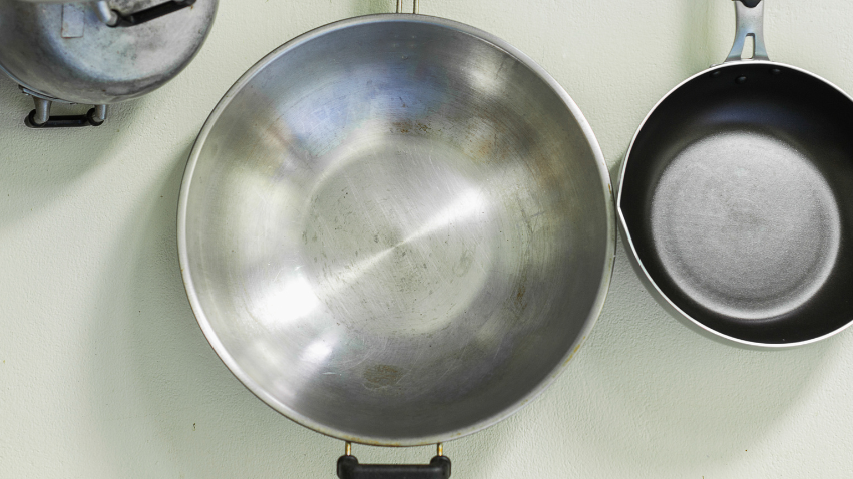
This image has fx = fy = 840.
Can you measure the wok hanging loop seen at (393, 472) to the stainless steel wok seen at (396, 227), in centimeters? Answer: 20.0 cm.
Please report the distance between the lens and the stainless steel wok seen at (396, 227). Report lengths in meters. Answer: 0.744 m.
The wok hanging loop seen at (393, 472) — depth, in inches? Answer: 25.9 in.
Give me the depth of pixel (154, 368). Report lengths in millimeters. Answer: 730 mm.
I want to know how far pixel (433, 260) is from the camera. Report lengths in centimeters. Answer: 74.0 cm.
